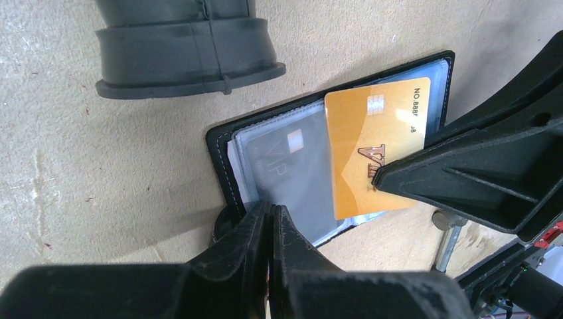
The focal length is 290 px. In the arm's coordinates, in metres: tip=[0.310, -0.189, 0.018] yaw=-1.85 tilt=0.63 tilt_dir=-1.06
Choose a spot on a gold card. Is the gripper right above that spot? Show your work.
Gold card: pixel (376, 113)
Going straight down, the gripper lands at: (262, 199)
Gap right in the image ≈ 0.058 m
Gap up in the image ≈ 0.046 m
Image right, in the arm's axes = (cos(yaw), sin(yaw)) = (cos(-1.85), sin(-1.85)) = (-0.276, -0.961)
Image up, in the arm's axes = (-sin(yaw), cos(yaw)) = (0.961, -0.276)
Move = gap right × image right + gap up × image up = 0.058 × (-0.276, -0.961) + 0.046 × (0.961, -0.276) = (0.028, -0.068) m
Target = tip + move = (0.310, -0.189) + (0.028, -0.068) = (0.338, -0.257) m
Length of the move = √(0.028² + (-0.068)²) = 0.074 m
Lined up (within 0.02 m)? 0.074 ≥ 0.02, so no
